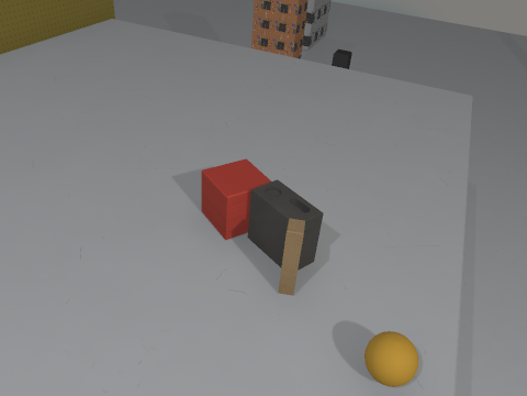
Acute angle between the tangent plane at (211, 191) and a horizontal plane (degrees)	90
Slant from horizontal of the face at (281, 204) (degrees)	1
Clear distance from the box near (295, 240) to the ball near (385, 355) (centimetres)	9
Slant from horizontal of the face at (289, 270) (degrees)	90
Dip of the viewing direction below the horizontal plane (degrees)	35
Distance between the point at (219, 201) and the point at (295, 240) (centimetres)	12
